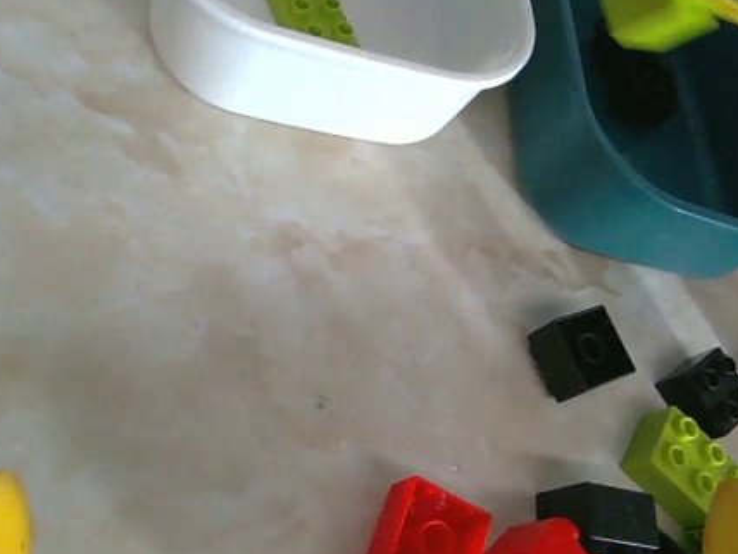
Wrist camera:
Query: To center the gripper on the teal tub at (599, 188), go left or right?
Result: Right
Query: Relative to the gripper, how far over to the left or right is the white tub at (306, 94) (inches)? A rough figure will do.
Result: Left 1 in
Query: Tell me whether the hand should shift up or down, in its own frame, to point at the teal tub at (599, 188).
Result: Down
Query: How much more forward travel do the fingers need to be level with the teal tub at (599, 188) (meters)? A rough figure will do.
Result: 0.21 m
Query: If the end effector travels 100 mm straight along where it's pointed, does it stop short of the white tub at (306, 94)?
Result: Yes
